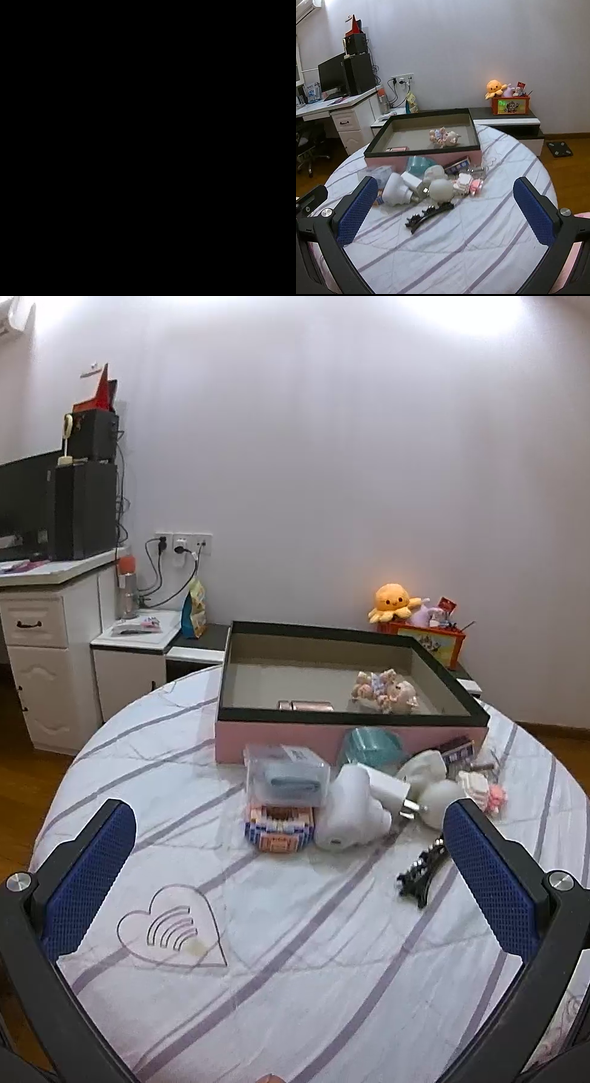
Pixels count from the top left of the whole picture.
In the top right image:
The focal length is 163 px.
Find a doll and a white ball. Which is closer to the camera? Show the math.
Doll: at (445, 137), depth: about 43.0 cm
White ball: at (441, 190), depth: about 28.0 cm
Compare the depths: 28.0 < 43.0
Answer: white ball
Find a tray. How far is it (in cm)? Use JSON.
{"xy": [422, 152], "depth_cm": 34.9}
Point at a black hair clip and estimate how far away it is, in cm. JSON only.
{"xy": [428, 215], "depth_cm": 25.4}
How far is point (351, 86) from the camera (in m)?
1.267
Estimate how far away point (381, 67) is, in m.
1.490
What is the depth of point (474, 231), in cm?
22.0
